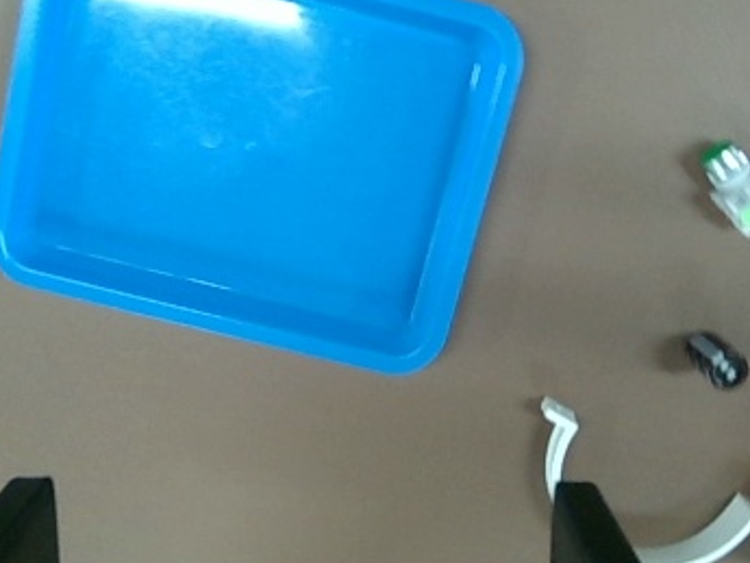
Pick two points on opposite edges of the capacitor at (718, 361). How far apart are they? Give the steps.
True size ≈ 4.9 cm
Edge pixels: (691, 333), (741, 384)
Apparent size = √((741 - 691)² + (384 - 333)²) = 71 px
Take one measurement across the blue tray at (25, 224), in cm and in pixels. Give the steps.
True size ≈ 33.2 cm
Edge pixels: (10, 84), (485, 201)
Apparent size = √((485 - 10)² + (201 - 84)²) = 489 px
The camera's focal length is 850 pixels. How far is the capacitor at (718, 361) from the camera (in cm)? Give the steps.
Distance from the camera = focal length · true size / apparent size = 850 · 4.9 / 71 = 58.7 cm
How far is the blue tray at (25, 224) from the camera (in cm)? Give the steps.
Distance from the camera = focal length · true size / apparent size = 850 · 33.2 / 489 = 57.7 cm
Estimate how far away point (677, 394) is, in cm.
63.0
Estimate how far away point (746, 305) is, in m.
0.617
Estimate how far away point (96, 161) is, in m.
0.604
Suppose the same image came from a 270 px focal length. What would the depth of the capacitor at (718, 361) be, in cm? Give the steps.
Distance from the camera = focal length · true size / apparent size = 270 · 4.9 / 71 = 18.6 cm
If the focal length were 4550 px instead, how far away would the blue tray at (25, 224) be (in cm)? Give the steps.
Distance from the camera = focal length · true size / apparent size = 4550 · 33.2 / 489 = 308.9 cm
